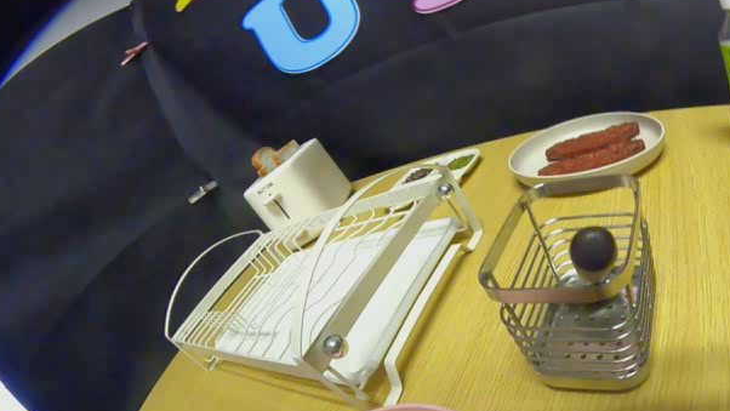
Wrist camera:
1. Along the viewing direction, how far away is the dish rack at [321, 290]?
0.497 meters or so.
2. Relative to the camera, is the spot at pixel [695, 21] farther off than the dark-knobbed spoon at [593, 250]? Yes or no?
yes
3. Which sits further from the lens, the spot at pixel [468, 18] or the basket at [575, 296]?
It's the spot at pixel [468, 18].
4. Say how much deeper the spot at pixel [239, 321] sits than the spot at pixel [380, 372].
0.309 meters behind.
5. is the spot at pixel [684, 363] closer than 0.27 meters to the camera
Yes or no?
yes
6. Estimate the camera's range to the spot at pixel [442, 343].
Its depth is about 0.291 meters.
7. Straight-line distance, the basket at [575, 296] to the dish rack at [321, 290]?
approx 0.388 meters
